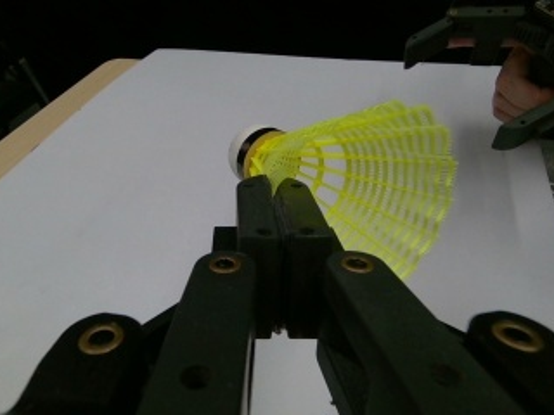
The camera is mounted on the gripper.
Question: Pick the nearer of the spot at <277, 369> and the spot at <97, 329>.
Answer: The spot at <97, 329>.

Question: What is the depth value of the spot at <267, 85> (cm)?
Answer: 47.9 centimeters.

Question: Depth difference? the spot at <260, 241> vs. the spot at <118, 362>. I need it in cm.
Answer: 3.2 centimeters.

Question: Give the depth of the spot at <128, 113> relative to the camera. I need it in cm.
Answer: 44.1 centimeters.

Question: So is the spot at <501, 265> further from the camera than 40 centimeters, would you say?
Answer: No.

Question: how far apart the spot at <128, 113> and the spot at <118, 362>
I need it in cm.
Answer: 44.1 centimeters.

